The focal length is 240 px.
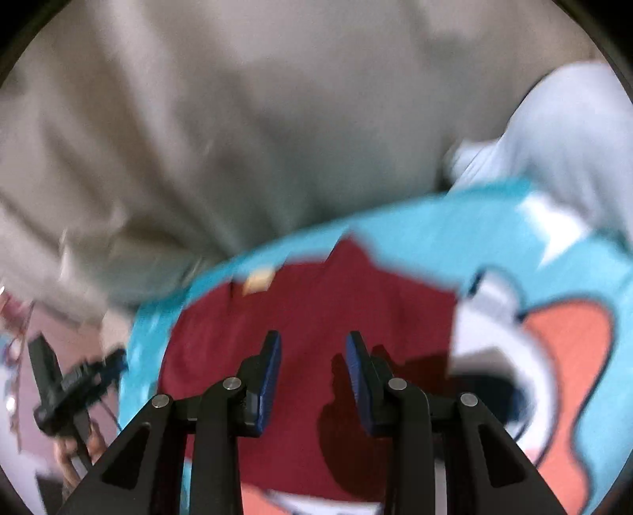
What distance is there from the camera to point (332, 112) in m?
0.198

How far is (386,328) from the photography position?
0.198 metres

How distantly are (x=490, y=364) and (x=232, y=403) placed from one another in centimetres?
19.6

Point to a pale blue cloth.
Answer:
[574,131]

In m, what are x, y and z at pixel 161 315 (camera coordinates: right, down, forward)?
(-0.334, 0.094, 0.456)

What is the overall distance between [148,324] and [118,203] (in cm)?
30.9

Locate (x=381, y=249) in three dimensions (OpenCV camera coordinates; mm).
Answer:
(76, -25, 261)

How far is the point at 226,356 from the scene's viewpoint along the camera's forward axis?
0.855 ft

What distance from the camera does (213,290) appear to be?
14.34 inches

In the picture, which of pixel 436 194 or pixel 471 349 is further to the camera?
pixel 436 194

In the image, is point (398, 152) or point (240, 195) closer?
point (398, 152)

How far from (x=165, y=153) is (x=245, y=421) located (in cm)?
30.8

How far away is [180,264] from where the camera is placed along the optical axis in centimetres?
40.5

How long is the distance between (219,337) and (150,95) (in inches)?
12.00

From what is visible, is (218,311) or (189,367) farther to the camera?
(218,311)

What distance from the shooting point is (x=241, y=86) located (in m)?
0.172

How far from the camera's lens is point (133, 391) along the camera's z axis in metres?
0.399

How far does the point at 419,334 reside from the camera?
0.186 m
